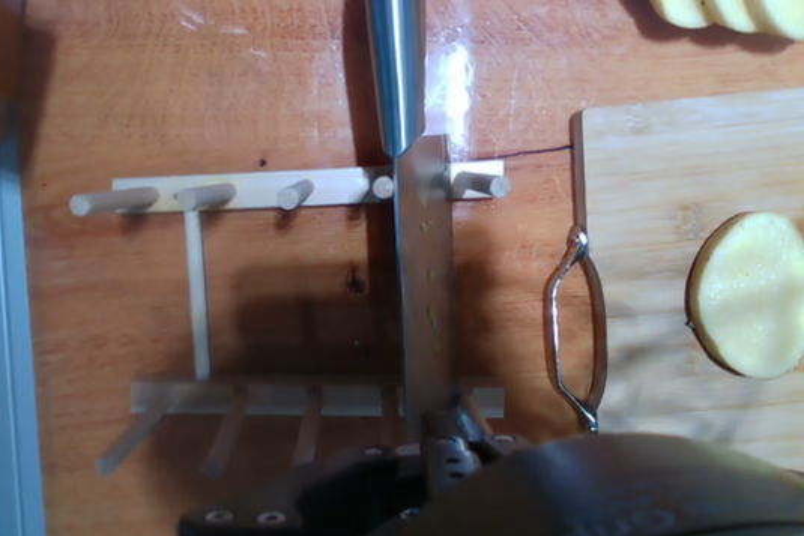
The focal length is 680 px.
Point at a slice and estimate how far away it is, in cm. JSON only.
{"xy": [746, 284], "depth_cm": 34.8}
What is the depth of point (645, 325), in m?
0.367
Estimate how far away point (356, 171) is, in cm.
36.6
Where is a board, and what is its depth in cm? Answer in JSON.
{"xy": [686, 162], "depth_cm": 35.5}
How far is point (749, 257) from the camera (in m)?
0.346
